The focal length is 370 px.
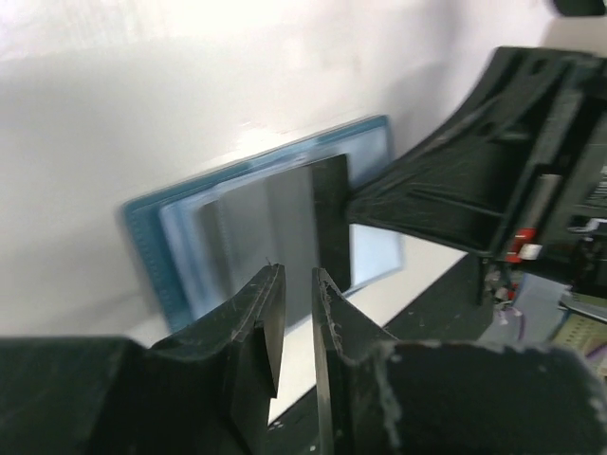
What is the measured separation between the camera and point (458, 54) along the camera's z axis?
261 millimetres

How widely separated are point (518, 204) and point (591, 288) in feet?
0.883

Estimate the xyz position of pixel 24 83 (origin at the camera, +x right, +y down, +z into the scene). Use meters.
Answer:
(-0.086, -0.045, 0.112)

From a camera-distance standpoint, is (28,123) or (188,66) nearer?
(28,123)

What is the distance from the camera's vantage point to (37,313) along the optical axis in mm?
130

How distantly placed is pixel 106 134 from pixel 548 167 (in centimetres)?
18.9

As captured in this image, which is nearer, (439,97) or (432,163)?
(432,163)

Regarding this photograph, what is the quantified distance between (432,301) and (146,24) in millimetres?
300

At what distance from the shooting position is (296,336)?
226 mm

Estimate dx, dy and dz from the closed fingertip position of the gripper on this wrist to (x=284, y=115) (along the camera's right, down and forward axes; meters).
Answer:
(-0.007, -0.072, 0.028)

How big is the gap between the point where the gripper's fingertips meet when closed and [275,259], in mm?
40

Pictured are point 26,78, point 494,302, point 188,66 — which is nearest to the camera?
point 26,78

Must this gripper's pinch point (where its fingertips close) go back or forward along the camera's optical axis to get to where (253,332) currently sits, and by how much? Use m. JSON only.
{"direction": "back", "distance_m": 0.067}

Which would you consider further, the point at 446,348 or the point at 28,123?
the point at 28,123

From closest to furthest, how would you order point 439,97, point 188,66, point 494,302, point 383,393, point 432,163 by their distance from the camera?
point 383,393 < point 188,66 < point 432,163 < point 439,97 < point 494,302

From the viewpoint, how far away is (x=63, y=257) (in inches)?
5.16

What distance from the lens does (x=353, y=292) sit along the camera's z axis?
0.821 feet

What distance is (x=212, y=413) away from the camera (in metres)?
0.058

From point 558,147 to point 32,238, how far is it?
0.710ft

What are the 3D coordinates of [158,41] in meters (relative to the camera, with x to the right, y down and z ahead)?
(-0.054, -0.069, 0.133)

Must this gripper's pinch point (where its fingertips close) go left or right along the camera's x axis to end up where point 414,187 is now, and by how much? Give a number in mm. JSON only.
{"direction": "right", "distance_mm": 61}

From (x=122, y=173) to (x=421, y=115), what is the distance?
194 millimetres

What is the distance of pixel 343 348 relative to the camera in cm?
7.0

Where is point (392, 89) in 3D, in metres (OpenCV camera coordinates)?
(0.051, -0.086, 0.224)

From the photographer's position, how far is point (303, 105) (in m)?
0.184

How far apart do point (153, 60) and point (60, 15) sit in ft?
0.095

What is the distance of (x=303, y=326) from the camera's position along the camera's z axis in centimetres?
22.7
